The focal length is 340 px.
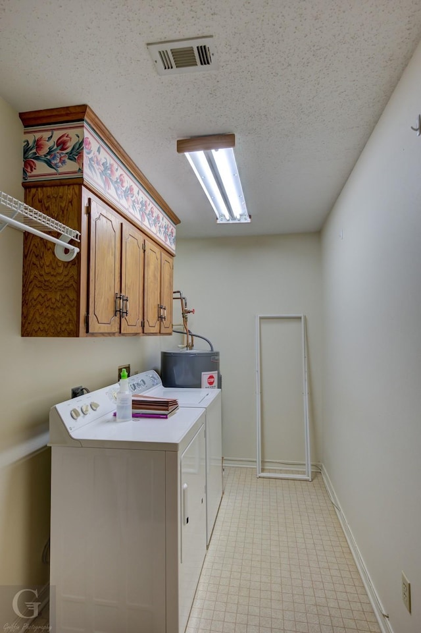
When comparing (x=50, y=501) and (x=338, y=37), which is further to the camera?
(x=50, y=501)

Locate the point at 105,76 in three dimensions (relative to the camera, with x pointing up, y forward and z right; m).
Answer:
(1.00, 1.43, -0.44)

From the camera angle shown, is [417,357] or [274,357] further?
[274,357]

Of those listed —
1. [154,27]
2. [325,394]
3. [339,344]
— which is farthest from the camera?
[325,394]

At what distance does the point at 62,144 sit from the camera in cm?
166

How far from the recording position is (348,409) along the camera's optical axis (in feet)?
7.72

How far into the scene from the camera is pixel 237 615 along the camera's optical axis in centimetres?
174

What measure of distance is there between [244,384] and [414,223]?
2.65m

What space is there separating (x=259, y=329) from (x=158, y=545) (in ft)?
8.09

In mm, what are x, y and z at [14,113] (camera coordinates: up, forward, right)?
(972, 1642, -942)

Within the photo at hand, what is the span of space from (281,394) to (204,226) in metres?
1.90

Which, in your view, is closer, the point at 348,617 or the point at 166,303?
the point at 348,617

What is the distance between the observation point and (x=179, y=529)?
1.53m

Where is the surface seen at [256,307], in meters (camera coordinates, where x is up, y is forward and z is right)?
(0.10, 3.71, 0.50)

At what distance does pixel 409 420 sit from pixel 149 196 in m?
2.16

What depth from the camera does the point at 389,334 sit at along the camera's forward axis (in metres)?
1.57

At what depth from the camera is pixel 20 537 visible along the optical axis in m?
1.64

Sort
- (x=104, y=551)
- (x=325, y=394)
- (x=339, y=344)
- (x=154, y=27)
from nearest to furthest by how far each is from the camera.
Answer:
(x=154, y=27), (x=104, y=551), (x=339, y=344), (x=325, y=394)

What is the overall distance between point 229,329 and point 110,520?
2421 mm

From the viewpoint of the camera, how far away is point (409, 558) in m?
1.33

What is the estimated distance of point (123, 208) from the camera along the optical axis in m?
2.09

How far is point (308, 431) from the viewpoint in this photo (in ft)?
11.4

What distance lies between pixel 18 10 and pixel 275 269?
294cm
